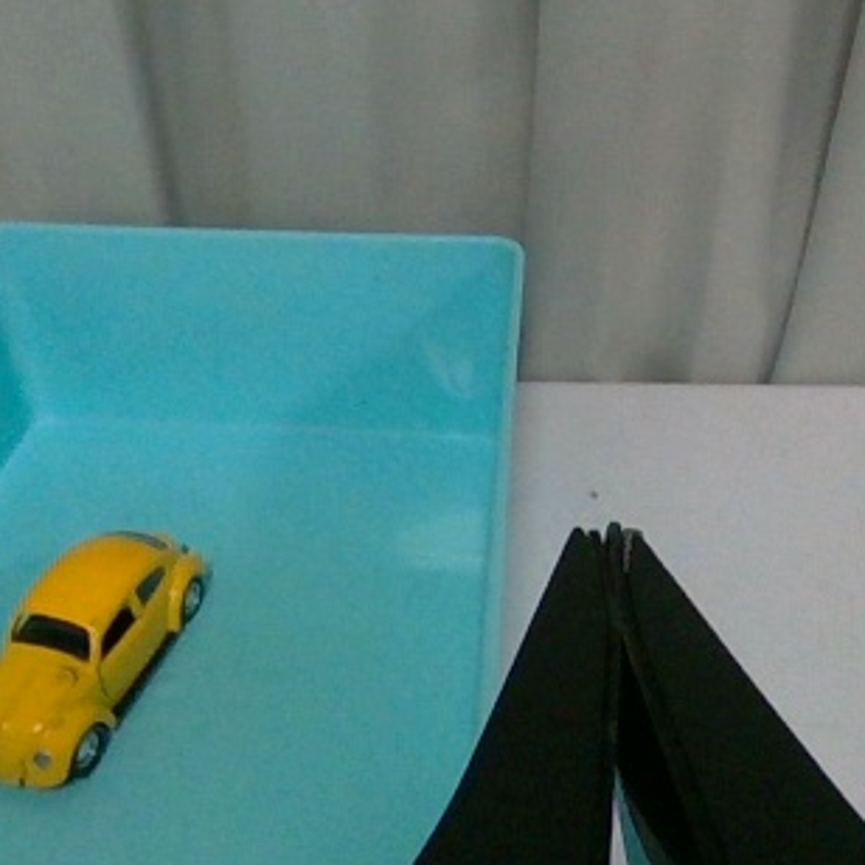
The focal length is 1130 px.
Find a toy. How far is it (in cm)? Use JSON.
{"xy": [99, 619], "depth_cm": 37.8}
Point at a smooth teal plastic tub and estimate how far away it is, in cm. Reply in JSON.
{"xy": [279, 801], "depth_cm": 36.4}
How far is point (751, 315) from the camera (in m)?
0.546
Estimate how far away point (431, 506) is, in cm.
48.6
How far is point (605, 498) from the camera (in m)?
0.495
